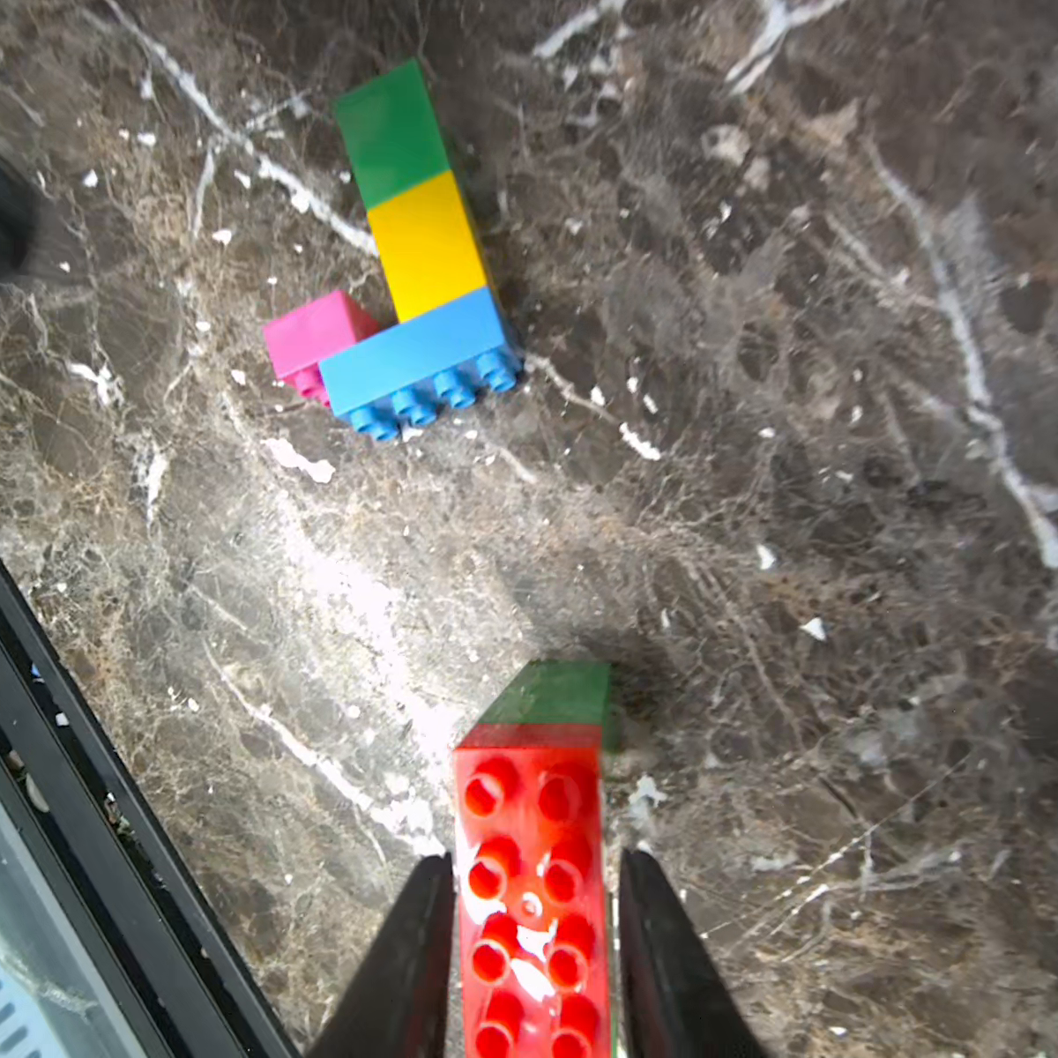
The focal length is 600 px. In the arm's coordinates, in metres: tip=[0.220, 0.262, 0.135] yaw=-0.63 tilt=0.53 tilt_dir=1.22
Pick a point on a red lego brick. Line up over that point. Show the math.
Red lego brick: pixel (526, 769)
Spot straight below the gripper: (550, 818)
Offset right in the picture: about -0.006 m
Offset up in the picture: about 0.008 m
Picture right, in the arm's axes = (cos(yaw), sin(yaw)) = (cos(-0.63), sin(-0.63)) = (0.808, -0.589)
Picture up, in the arm's axes = (-sin(yaw), cos(yaw)) = (0.589, 0.808)
Move = offset right * picture right + offset up * picture up = -0.006 * (0.808, -0.589) + 0.008 * (0.589, 0.808) = (0.000, 0.010) m
Target = tip + move = (0.220, 0.262) + (0.000, 0.010) = (0.220, 0.272) m
Distance to move = sqrt(0.000^2 + 0.010^2) = 0.010 m
Lined up before moving (within 0.02 m)? 0.010 < 0.02, so yes
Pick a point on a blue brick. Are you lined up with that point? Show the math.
Blue brick: pixel (414, 368)
Spot straight below the gripper: (550, 818)
Offset right in the picture: about -0.055 m
Offset up in the picture: about 0.109 m
Picture right, in the arm's axes = (cos(yaw), sin(yaw)) = (cos(-0.63), sin(-0.63)) = (0.808, -0.589)
Picture up, in the arm's axes = (-sin(yaw), cos(yaw)) = (0.589, 0.808)
Move = offset right * picture right + offset up * picture up = -0.055 * (0.808, -0.589) + 0.109 * (0.589, 0.808) = (0.020, 0.120) m
Target = tip + move = (0.220, 0.262) + (0.020, 0.120) = (0.240, 0.382) m
Distance to move = sqrt(0.020^2 + 0.120^2) = 0.122 m
Lined up (within 0.02 m)? 0.122 >= 0.02, so no
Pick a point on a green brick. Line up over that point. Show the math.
Green brick: pixel (385, 115)
Spot straight below the gripper: (550, 818)
Offset right in the picture: about -0.065 m
Offset up in the picture: about 0.188 m
Picture right, in the arm's axes = (cos(yaw), sin(yaw)) = (cos(-0.63), sin(-0.63)) = (0.808, -0.589)
Picture up, in the arm's axes = (-sin(yaw), cos(yaw)) = (0.589, 0.808)
Move = offset right * picture right + offset up * picture up = -0.065 * (0.808, -0.589) + 0.188 * (0.589, 0.808) = (0.058, 0.190) m
Target = tip + move = (0.220, 0.262) + (0.058, 0.190) = (0.278, 0.452) m
Distance to move = sqrt(0.058^2 + 0.190^2) = 0.199 m
Lined up before moving (within 0.02 m)? 0.199 >= 0.02, so no
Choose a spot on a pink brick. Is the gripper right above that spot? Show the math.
Pink brick: pixel (326, 324)
Spot straight below the gripper: (550, 818)
Offset right in the picture: about -0.087 m
Offset up in the picture: about 0.124 m
Picture right, in the arm's axes = (cos(yaw), sin(yaw)) = (cos(-0.63), sin(-0.63)) = (0.808, -0.589)
Picture up, in the arm's axes = (-sin(yaw), cos(yaw)) = (0.589, 0.808)
Move = offset right * picture right + offset up * picture up = -0.087 * (0.808, -0.589) + 0.124 * (0.589, 0.808) = (0.003, 0.151) m
Target = tip + move = (0.220, 0.262) + (0.003, 0.151) = (0.223, 0.413) m
Distance to move = sqrt(0.003^2 + 0.151^2) = 0.151 m
Lined up (within 0.02 m)? 0.151 >= 0.02, so no
